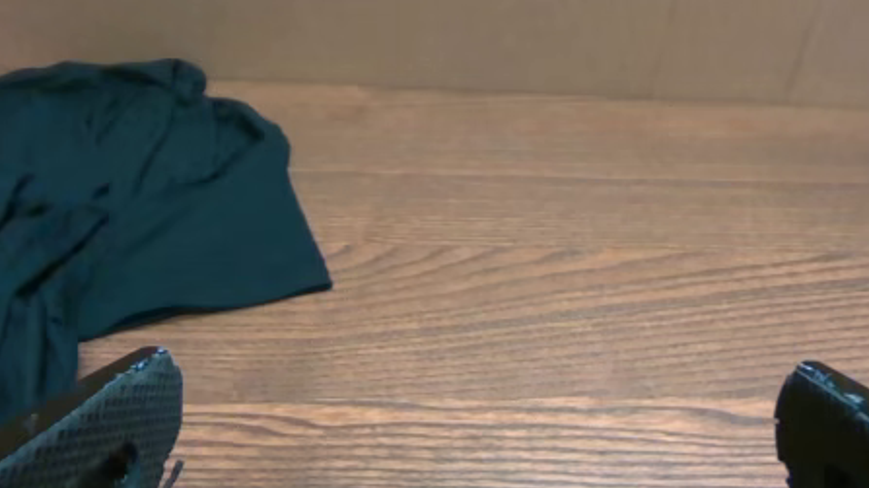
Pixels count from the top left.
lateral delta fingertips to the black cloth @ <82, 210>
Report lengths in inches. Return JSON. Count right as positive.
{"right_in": -9.5}

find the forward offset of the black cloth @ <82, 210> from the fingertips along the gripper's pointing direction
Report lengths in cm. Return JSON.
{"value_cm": 25.2}

